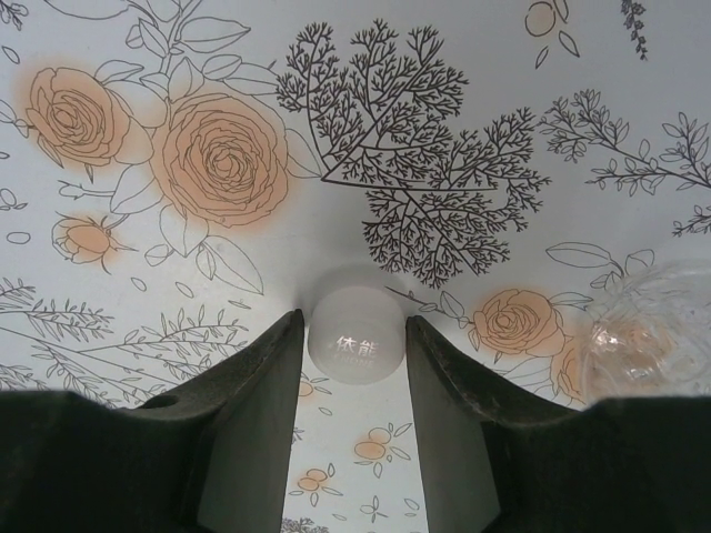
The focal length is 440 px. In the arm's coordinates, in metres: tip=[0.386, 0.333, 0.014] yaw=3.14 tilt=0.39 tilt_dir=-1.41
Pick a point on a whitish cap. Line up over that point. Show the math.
Whitish cap: pixel (356, 339)
Where the gripper would land: (352, 320)
Offset right in the picture ~ 0.002 m
Offset up in the picture ~ 0.001 m
Picture right, in the arm's axes = (cos(yaw), sin(yaw)) = (cos(3.14), sin(3.14)) = (-1.000, 0.002)
Picture up, in the arm's axes = (-sin(yaw), cos(yaw)) = (-0.002, -1.000)
Move = offset right * picture right + offset up * picture up = 0.002 * (-1.000, 0.002) + 0.001 * (-0.002, -1.000) = (-0.002, -0.001) m
Goal = tip + move = (0.386, 0.333) + (-0.002, -0.001) = (0.384, 0.332) m
Distance to move = sqrt((-0.002)**2 + (-0.001)**2) = 0.002 m
Already lined up (within 0.02 m)? 0.002 < 0.02, so yes
